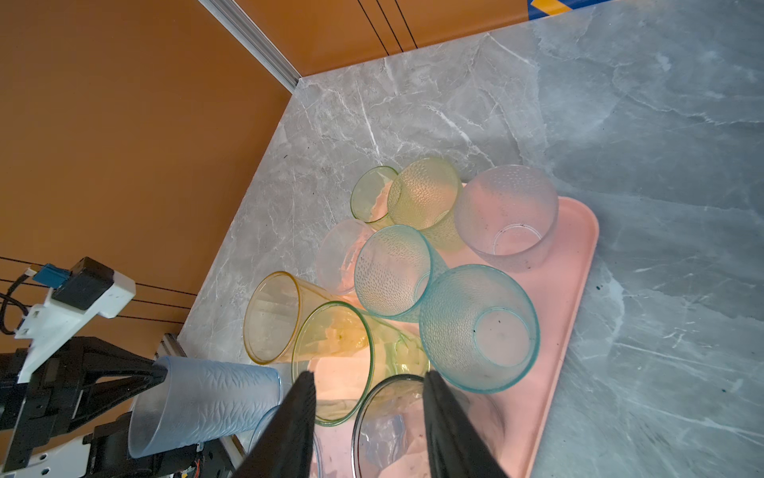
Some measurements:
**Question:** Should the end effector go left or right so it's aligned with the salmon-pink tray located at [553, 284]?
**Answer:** right

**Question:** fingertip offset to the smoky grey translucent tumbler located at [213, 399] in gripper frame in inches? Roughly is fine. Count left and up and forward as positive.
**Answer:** 7, -8, 5

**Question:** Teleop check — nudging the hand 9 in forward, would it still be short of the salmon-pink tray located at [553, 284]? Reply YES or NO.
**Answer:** NO

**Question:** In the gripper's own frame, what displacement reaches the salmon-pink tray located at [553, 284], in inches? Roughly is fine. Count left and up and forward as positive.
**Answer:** -7, -3, 6

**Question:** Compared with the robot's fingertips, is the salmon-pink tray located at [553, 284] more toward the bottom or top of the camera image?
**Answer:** top

